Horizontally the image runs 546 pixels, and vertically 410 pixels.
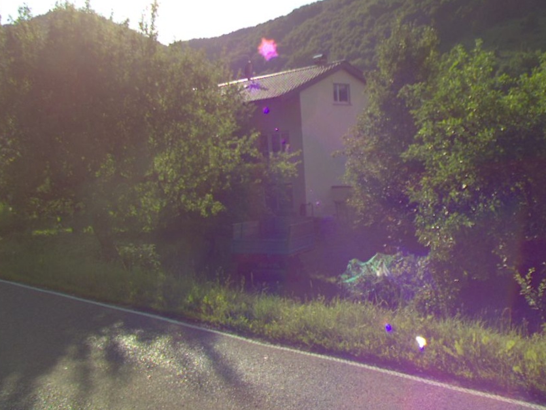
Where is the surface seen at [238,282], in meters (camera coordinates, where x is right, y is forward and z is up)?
(-0.96, 18.91, -2.14)

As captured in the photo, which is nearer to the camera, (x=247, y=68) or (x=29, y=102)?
(x=29, y=102)

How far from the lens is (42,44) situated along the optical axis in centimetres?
1414

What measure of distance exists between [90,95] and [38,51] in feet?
6.50

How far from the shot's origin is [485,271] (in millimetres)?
7907

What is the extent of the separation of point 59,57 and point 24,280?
6.26 meters

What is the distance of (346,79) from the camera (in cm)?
3567

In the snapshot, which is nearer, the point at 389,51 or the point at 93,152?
the point at 93,152

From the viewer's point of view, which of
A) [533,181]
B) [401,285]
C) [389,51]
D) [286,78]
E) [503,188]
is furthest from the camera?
[286,78]

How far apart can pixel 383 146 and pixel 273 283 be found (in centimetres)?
564

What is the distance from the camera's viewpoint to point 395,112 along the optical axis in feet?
69.8

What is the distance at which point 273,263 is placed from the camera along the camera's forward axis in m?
18.1

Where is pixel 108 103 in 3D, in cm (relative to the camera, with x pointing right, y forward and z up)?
(-386, 1543, 233)

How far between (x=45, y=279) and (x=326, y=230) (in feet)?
65.2

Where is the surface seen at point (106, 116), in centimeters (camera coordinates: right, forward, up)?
(-368, 1452, 190)

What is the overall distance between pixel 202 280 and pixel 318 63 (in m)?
21.0

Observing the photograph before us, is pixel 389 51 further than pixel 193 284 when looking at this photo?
Yes

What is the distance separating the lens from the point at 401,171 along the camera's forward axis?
855 inches

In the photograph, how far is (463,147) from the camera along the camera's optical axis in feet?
27.5

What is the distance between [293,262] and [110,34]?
7667 millimetres

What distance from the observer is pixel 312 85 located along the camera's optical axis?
109 ft

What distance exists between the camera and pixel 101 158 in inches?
546

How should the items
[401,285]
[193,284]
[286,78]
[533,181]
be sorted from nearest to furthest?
[533,181]
[401,285]
[193,284]
[286,78]
